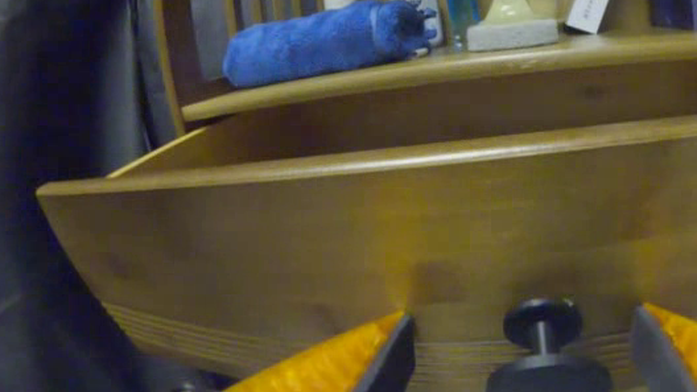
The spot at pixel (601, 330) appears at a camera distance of 13.1 centimetres.
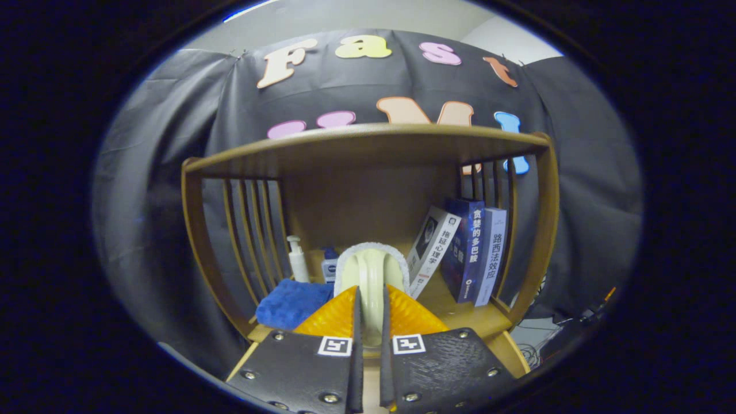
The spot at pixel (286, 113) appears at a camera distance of 50.6 centimetres.
